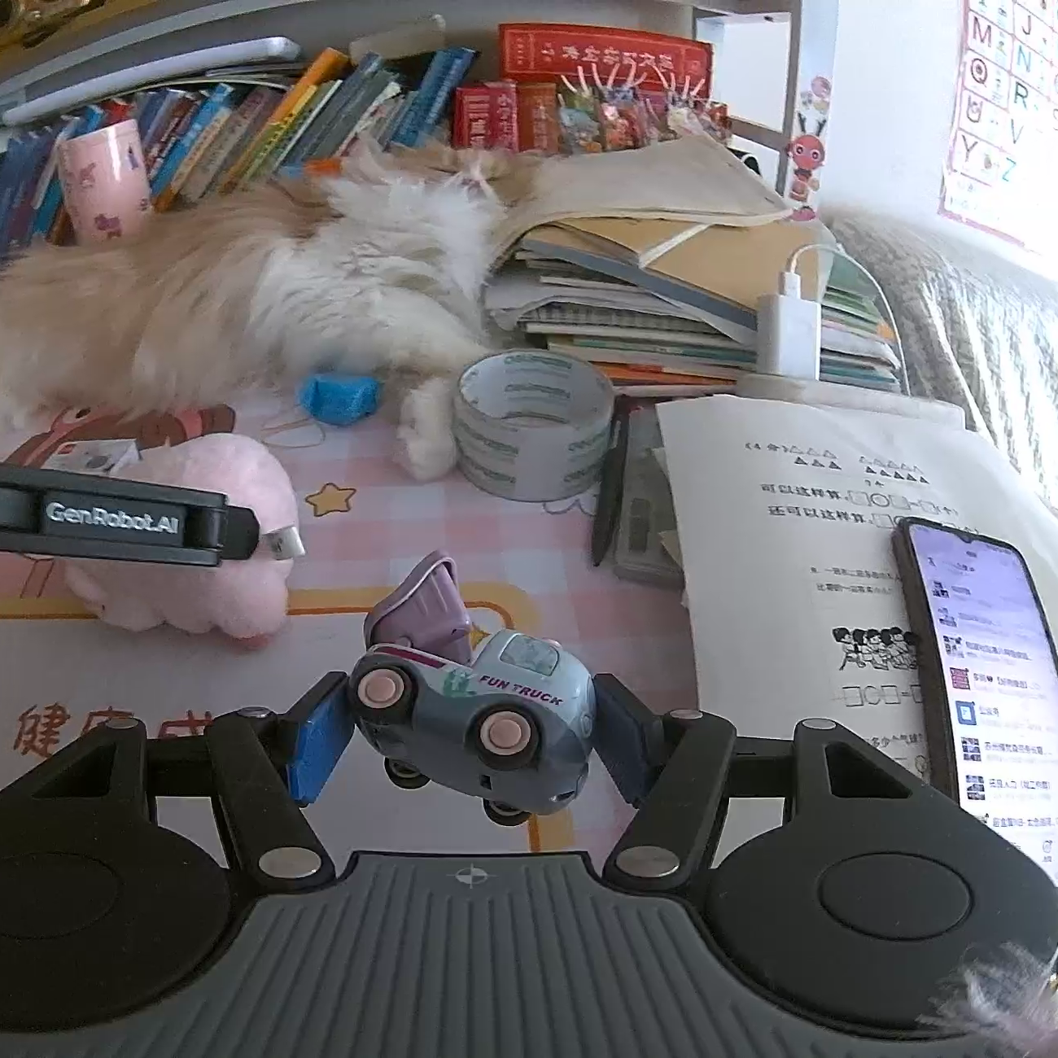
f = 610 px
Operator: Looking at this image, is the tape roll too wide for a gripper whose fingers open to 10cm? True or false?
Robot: False.
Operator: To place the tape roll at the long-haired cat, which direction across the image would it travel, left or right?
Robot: Left.
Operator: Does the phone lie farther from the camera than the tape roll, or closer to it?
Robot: Closer.
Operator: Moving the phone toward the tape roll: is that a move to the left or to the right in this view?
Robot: Left.
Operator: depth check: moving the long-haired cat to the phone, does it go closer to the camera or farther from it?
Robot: Closer.
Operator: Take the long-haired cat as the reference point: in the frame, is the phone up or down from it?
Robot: Down.
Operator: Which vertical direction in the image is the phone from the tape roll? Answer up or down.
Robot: Down.
